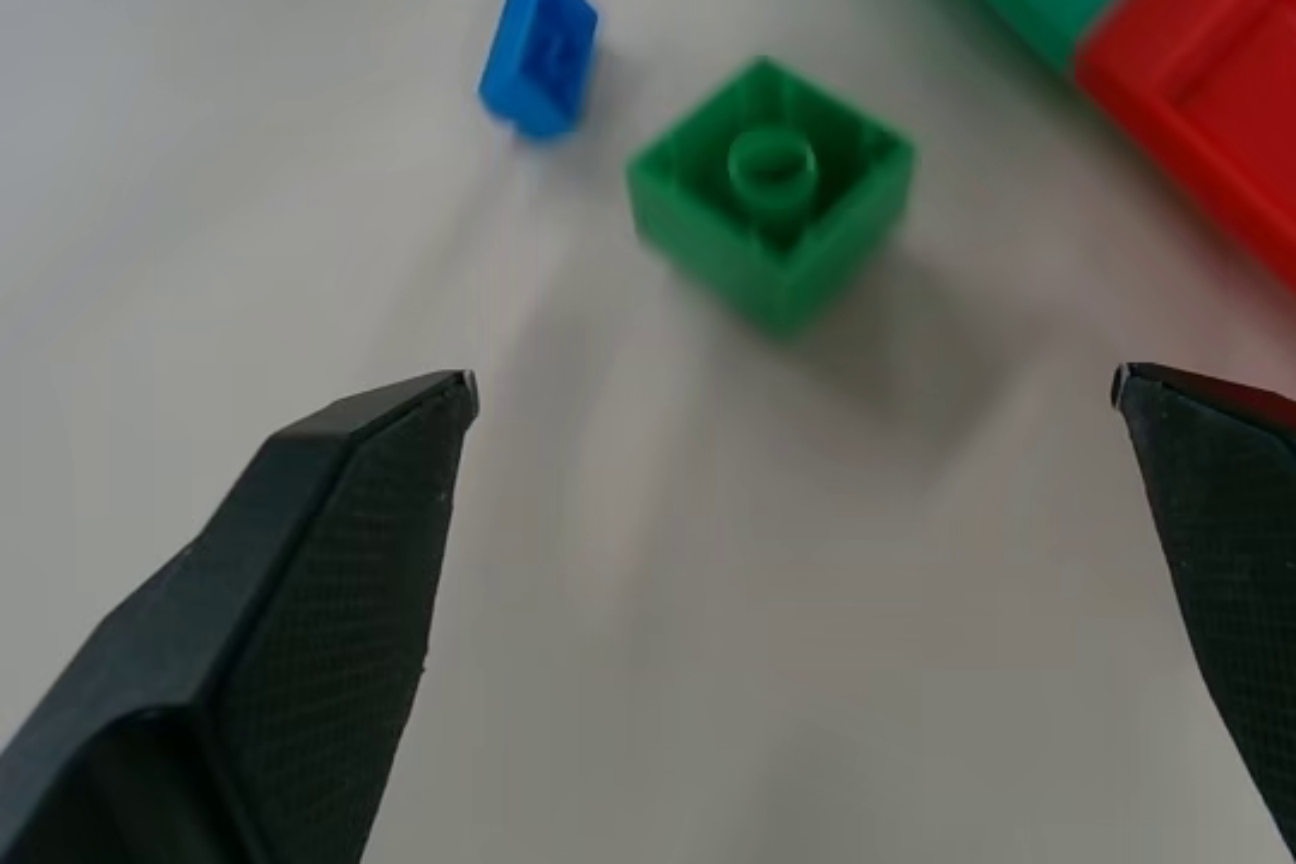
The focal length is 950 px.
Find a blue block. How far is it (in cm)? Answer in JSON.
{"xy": [536, 78], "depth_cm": 17.1}
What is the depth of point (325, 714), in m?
0.066
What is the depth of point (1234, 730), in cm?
7.9
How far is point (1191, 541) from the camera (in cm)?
8.8
